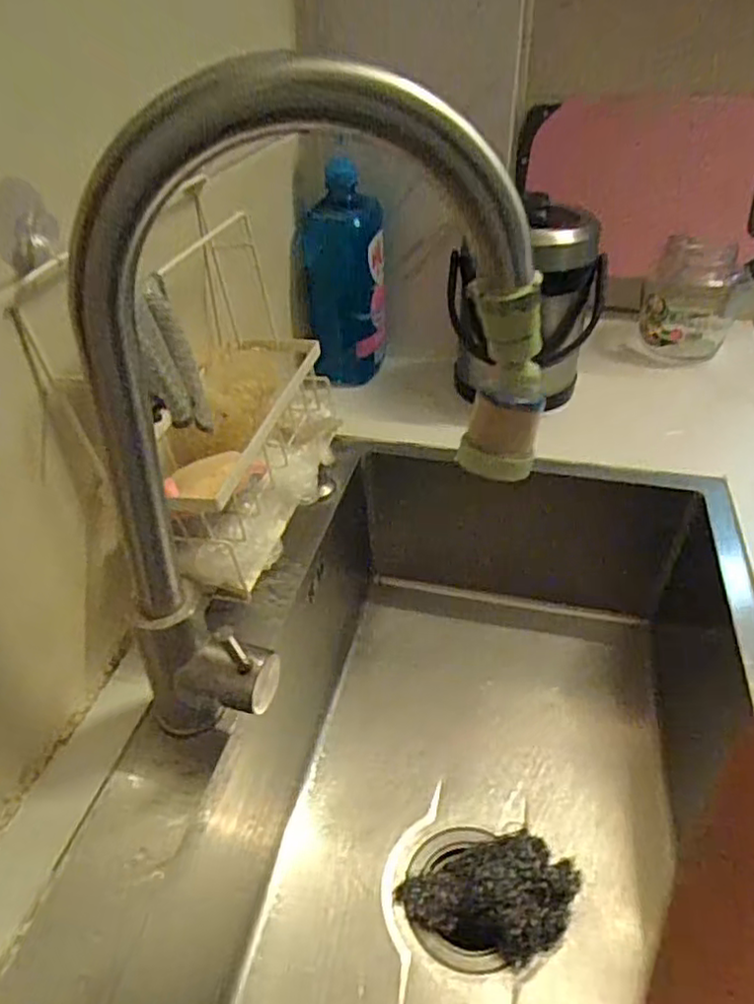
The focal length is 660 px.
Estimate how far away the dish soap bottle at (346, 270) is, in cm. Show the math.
Edge pixels: (341, 156), (341, 386)
Real size ≈ 27.7 cm
Size in the image = 386 - 156 = 230 px
Depth = focal length · real size / size in the image = 660 · 27.7 / 230 = 79.5 cm
